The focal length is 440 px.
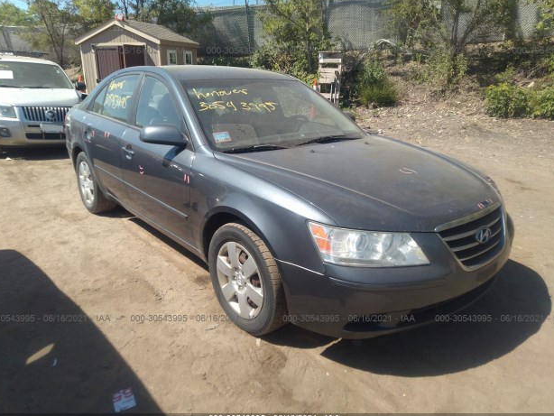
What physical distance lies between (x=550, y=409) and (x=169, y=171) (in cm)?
281

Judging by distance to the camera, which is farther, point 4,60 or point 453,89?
point 453,89

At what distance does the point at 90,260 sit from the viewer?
400 cm

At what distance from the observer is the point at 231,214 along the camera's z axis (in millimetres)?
2826

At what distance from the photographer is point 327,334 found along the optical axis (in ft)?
8.09

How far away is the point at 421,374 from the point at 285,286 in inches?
37.8

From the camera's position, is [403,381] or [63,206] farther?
[63,206]

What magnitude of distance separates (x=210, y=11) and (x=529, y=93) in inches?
653

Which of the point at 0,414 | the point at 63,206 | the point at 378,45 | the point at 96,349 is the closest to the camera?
the point at 0,414

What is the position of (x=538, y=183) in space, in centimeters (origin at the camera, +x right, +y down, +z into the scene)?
(365, -34, 611)

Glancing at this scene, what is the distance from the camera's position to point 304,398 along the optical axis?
2.41 meters

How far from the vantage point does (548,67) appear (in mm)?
11488

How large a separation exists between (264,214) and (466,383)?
1495mm

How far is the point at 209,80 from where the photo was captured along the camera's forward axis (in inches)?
142

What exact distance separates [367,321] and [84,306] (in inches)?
83.6

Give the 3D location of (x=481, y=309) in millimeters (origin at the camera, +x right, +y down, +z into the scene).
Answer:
(1472, 735, 3150)

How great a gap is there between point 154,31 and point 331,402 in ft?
62.4

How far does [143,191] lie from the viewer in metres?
3.73

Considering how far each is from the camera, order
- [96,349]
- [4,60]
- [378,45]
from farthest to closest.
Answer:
[378,45]
[4,60]
[96,349]

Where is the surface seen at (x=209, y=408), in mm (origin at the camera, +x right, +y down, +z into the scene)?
(-362, 1078, 2352)

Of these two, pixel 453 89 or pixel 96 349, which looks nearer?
pixel 96 349

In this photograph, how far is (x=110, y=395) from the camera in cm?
242

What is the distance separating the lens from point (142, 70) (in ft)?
13.2
